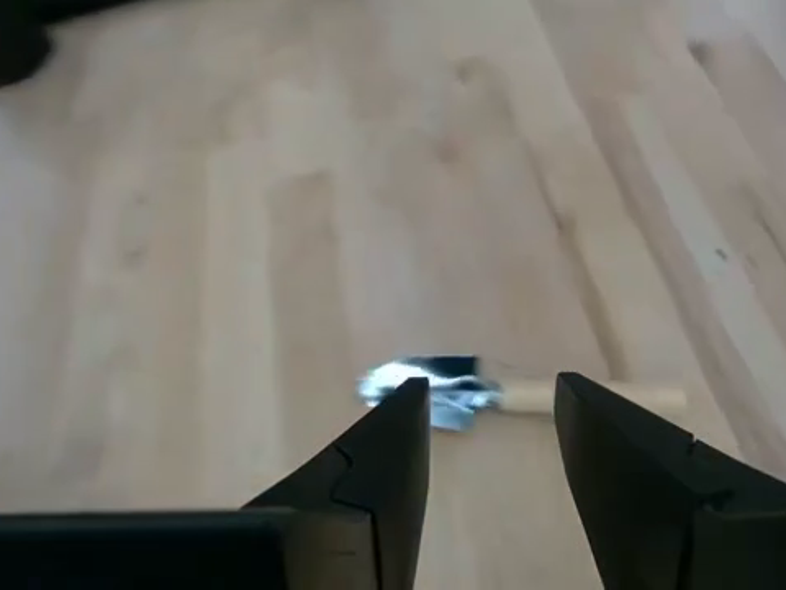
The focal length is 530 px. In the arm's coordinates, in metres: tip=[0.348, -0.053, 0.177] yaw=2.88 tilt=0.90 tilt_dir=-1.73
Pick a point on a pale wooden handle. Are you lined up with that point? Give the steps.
Pale wooden handle: at (526, 394)
Spot straight below the gripper: (503, 525)
Error right in the image ≈ 0.016 m
Error up in the image ≈ 0.064 m
Image right, in the arm's axes = (cos(yaw), sin(yaw)) = (cos(2.88), sin(2.88)) = (-0.966, 0.259)
Image up, in the arm's axes = (-sin(yaw), cos(yaw)) = (-0.259, -0.966)
Move = error right × image right + error up × image up = 0.016 × (-0.966, 0.259) + 0.064 × (-0.259, -0.966) = (-0.032, -0.058) m
New position = tip + move = (0.348, -0.053) + (-0.032, -0.058) = (0.316, -0.111) m
Length of the move = √((-0.032)² + (-0.058)²) = 0.066 m
Lined up (within 0.02 m)? 0.066 ≥ 0.02, so no
